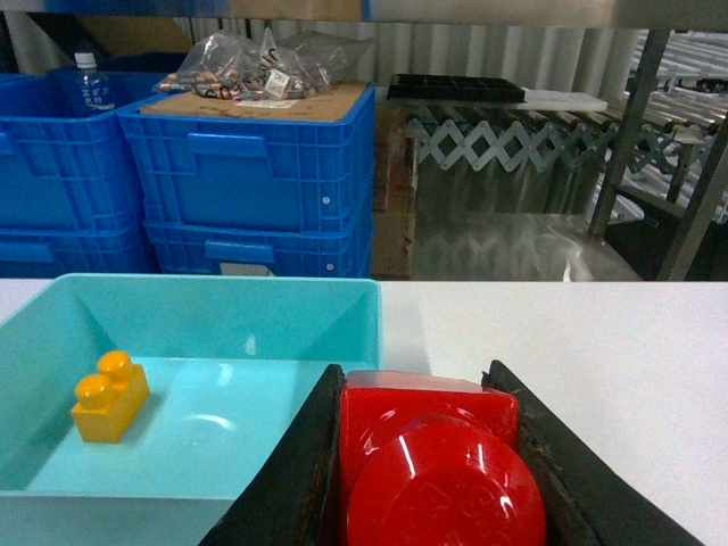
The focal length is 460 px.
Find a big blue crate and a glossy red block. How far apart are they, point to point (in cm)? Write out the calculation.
Big blue crate: at (297, 176), depth ≈ 62.4 cm
Glossy red block: at (436, 477), depth ≈ 6.2 cm
Difference in the image plane ≈ 20.4 cm
Depth difference = 62.4 - 6.2 = 56.2 cm
Distance = √(difference in the image plane² + depth difference²) = √(20.4² + 56.2²) = 59.8 cm
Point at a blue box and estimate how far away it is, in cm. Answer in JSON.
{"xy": [233, 352], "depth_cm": 48.4}
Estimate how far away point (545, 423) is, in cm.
7.9
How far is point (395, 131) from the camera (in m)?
1.081
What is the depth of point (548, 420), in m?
0.081
